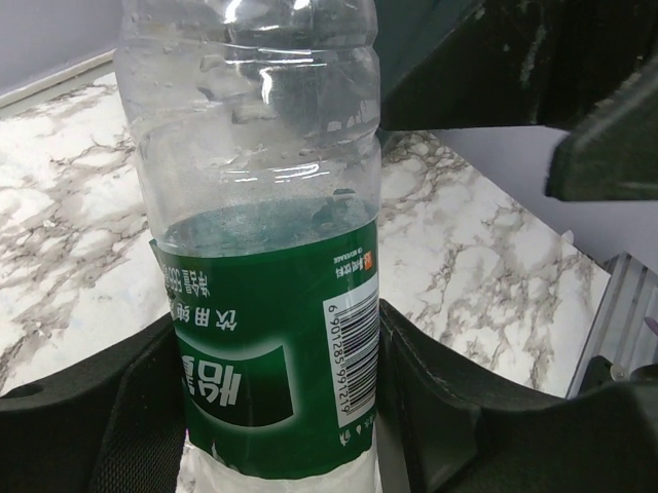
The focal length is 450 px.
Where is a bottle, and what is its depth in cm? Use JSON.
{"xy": [248, 74], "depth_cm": 8.3}
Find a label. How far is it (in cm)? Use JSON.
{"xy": [275, 310], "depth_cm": 9.0}
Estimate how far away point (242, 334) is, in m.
0.091
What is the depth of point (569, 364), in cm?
56.2
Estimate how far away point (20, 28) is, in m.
0.494
